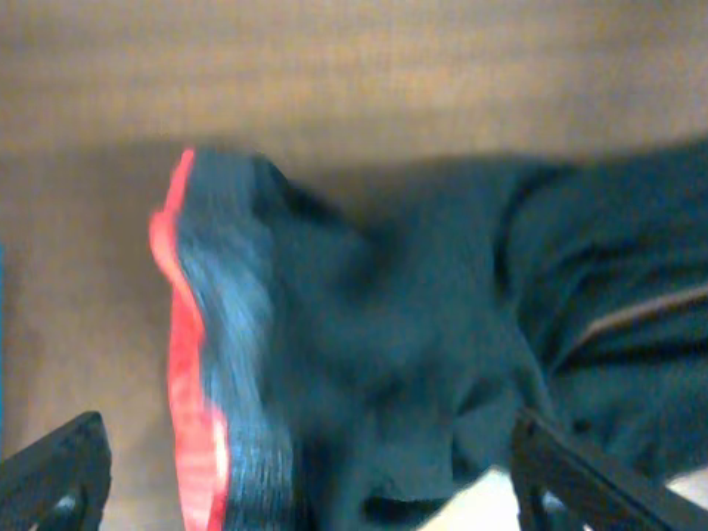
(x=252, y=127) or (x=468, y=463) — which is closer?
(x=468, y=463)

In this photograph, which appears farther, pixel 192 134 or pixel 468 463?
pixel 192 134

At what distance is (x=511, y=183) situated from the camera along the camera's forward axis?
0.36m

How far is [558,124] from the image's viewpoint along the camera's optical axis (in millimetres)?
381

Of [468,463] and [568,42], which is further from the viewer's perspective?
[568,42]

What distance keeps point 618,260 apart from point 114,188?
0.36 m

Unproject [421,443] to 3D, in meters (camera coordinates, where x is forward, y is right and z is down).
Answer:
(0.293, 0.040, 0.107)

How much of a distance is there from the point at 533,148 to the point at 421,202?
0.328ft

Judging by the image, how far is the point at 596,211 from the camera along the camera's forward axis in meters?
0.36

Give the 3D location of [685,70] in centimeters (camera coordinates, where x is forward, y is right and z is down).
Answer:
(40.4, 26.3, -15.6)

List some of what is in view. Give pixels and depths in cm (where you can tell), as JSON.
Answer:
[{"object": "trousers", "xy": [431, 339], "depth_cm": 31.1}, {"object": "waistband", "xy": [193, 385]}]

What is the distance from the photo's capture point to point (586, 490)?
0.07 meters

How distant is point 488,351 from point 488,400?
0.101ft

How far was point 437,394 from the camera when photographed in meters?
0.30

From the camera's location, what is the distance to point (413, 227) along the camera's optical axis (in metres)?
0.34

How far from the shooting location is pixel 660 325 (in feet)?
1.18

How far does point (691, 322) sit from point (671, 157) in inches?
4.96

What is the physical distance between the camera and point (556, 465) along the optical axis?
8.0 cm
